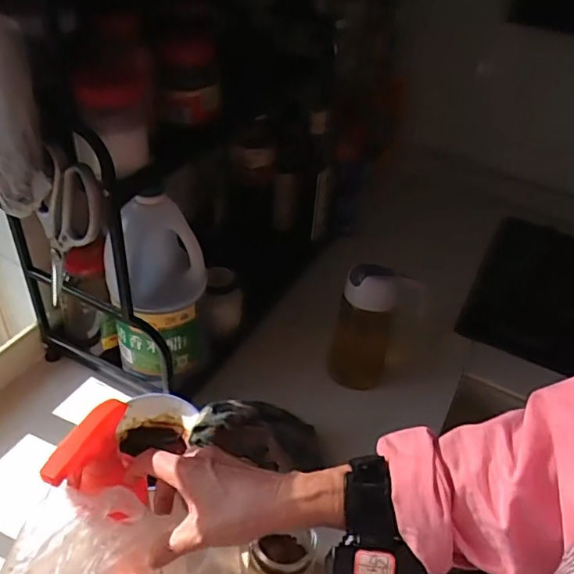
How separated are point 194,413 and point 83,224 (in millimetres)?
269

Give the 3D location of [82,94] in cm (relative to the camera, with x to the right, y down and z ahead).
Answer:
(-18.2, -17.2, 48.6)

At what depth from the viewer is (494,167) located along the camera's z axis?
1.24m

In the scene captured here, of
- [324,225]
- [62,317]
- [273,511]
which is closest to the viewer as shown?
[273,511]

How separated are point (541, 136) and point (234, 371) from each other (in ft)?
2.62

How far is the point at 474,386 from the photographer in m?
0.85

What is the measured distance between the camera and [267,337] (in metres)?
0.84

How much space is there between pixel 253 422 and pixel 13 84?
17.08 inches

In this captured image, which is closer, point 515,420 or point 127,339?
point 515,420

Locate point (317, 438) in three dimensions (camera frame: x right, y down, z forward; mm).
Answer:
(40, 194, 697)

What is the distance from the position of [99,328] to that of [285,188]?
1.422 ft

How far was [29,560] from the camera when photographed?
388 mm

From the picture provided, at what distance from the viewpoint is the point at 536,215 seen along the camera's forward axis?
4.165 ft

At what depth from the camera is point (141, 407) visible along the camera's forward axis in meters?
0.69

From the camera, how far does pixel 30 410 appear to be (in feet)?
2.49

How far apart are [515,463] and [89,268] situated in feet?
1.73

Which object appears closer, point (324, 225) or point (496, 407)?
point (496, 407)

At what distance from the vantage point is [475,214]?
1.31m

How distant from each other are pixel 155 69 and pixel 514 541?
0.54 meters

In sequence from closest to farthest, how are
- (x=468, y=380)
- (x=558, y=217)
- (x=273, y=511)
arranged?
(x=273, y=511)
(x=468, y=380)
(x=558, y=217)

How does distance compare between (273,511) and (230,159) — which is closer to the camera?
(273,511)

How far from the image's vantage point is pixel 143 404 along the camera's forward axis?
2.242ft

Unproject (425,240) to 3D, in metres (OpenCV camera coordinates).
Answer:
(0.335, -0.113, 1.322)
